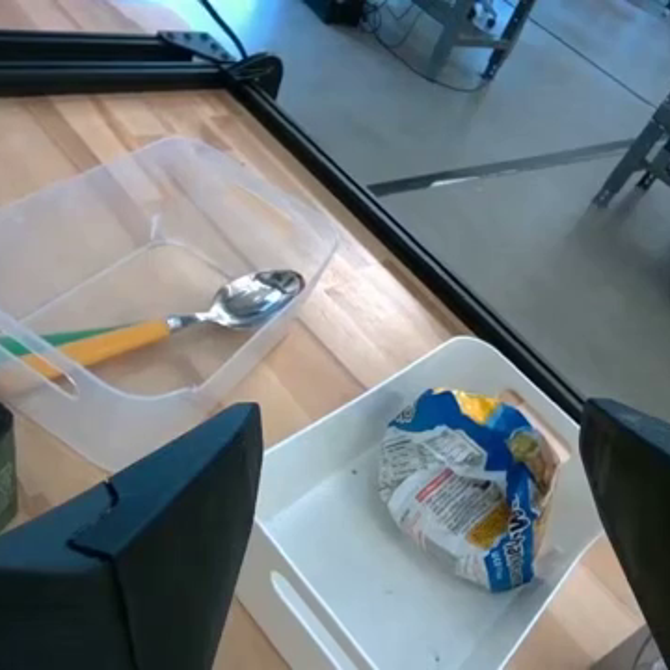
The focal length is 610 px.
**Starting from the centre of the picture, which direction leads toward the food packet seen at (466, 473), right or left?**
Right

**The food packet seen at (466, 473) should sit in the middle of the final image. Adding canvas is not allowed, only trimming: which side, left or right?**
Left

